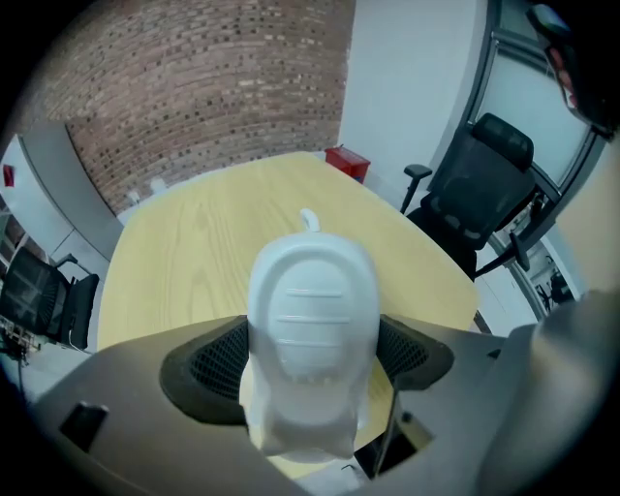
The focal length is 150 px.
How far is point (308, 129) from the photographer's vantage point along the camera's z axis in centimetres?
127.1

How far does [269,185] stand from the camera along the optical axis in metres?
0.30

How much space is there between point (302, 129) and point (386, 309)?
167.7cm

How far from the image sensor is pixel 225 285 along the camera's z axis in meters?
0.17

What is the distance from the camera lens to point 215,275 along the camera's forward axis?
6.80 inches

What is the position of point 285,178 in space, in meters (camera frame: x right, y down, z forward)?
(-0.062, -0.161, 0.324)

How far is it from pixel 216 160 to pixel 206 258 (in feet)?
4.59

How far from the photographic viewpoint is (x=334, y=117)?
126.7 cm

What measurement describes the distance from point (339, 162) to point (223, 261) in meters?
1.09

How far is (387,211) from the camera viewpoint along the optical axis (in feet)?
0.86

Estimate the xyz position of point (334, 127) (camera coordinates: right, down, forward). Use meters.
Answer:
(0.258, -1.333, 1.357)

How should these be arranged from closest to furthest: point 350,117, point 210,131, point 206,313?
point 206,313 → point 210,131 → point 350,117

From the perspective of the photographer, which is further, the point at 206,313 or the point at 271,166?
the point at 271,166

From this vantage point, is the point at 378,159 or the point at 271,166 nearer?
the point at 271,166

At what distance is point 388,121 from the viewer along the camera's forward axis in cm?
89.7

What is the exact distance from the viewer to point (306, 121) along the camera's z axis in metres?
1.20

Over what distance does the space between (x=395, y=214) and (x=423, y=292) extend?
0.15m

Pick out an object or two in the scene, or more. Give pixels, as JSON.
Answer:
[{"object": "white soap dish", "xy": [312, 325]}]
